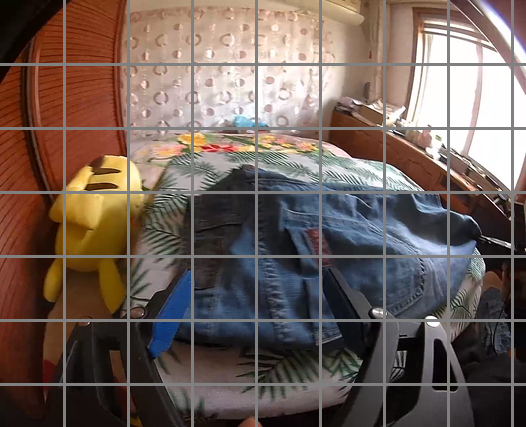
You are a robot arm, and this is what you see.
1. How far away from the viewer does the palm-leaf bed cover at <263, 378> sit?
Close to 12.2 centimetres.
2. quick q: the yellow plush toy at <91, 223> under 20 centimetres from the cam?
nope
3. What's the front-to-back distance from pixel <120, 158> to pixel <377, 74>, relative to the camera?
Close to 89.2 centimetres.
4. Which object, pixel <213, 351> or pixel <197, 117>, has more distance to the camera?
Pixel <197, 117>, it's more distant.
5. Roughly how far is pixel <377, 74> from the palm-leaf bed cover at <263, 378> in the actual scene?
Straight line: 236.0 centimetres.
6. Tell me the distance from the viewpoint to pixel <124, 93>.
It's roughly 130.3 centimetres from the lens.
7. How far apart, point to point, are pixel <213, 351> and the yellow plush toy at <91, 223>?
34.8 centimetres
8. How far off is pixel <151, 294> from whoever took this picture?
About 16.4 centimetres from the camera.
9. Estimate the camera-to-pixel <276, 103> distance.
Its depth is about 174.1 centimetres.
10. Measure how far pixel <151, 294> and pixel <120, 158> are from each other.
Best guess: 50.9 centimetres.
